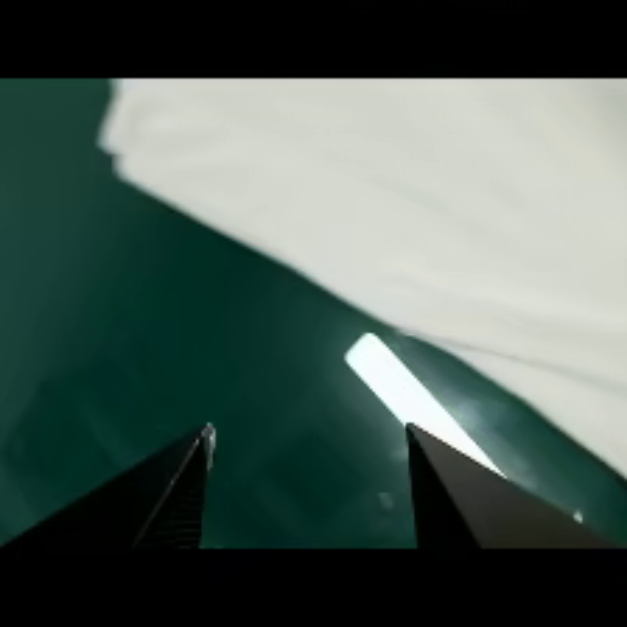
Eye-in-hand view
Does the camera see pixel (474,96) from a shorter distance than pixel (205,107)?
yes

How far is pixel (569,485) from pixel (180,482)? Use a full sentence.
The direct distance between pixel (569,485) and pixel (180,482) works out to 26.7 centimetres.

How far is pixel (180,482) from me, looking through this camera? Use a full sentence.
Relative to the camera, pixel (180,482) sits at a depth of 14.0 centimetres.

